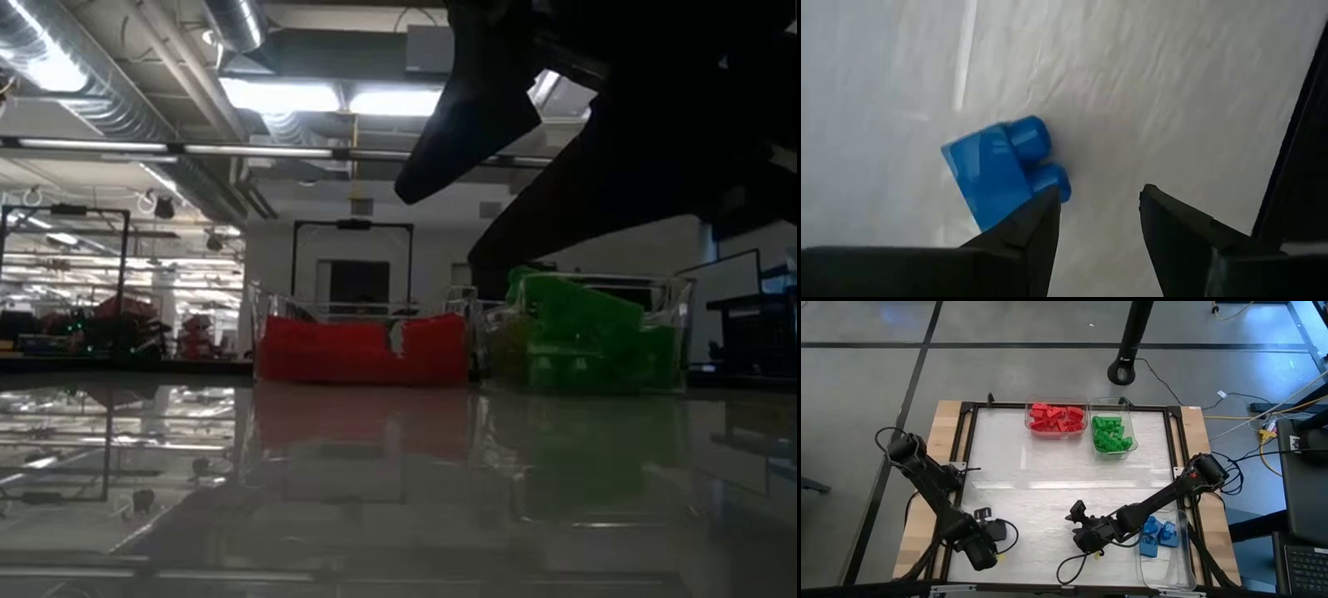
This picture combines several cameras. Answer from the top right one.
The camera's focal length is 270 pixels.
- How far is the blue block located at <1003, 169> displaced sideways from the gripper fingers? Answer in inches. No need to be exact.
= left: 2
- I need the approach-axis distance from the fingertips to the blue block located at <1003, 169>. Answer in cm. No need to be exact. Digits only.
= 4
